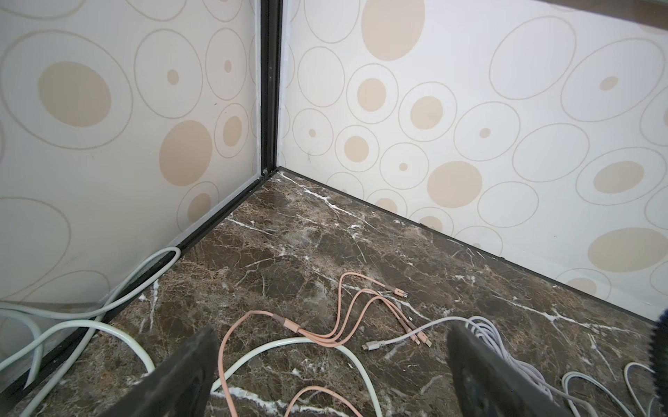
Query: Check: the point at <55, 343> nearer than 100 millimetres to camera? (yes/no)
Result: no
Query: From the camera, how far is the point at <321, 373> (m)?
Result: 0.287 metres
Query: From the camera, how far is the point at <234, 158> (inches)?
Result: 20.2 inches
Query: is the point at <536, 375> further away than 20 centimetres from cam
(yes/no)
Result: yes
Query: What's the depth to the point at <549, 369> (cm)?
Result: 34.8 centimetres
